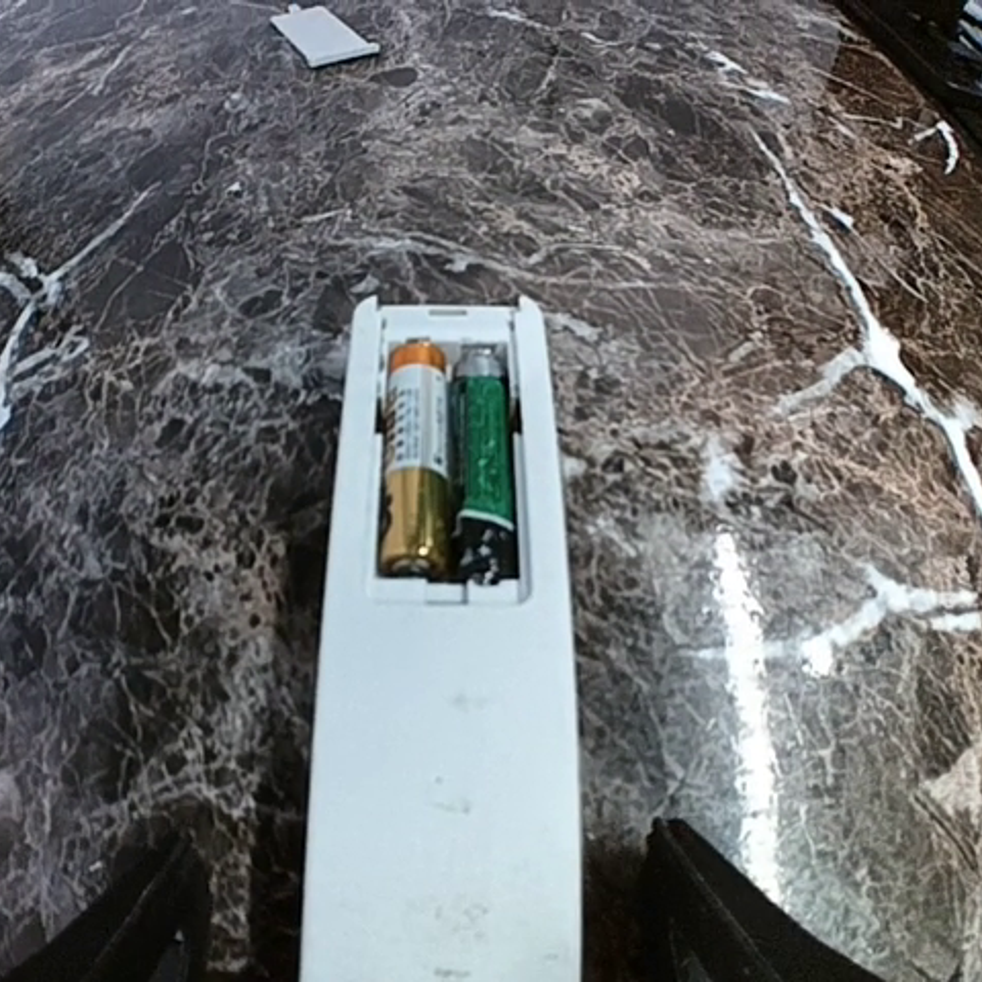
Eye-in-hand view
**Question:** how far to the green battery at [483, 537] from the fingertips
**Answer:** Approx. 5.0 centimeters.

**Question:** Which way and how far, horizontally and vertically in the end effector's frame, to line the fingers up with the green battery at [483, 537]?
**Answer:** 0.8 centimeters to the right; 3.9 centimeters up.

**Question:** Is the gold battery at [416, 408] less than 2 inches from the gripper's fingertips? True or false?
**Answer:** False.

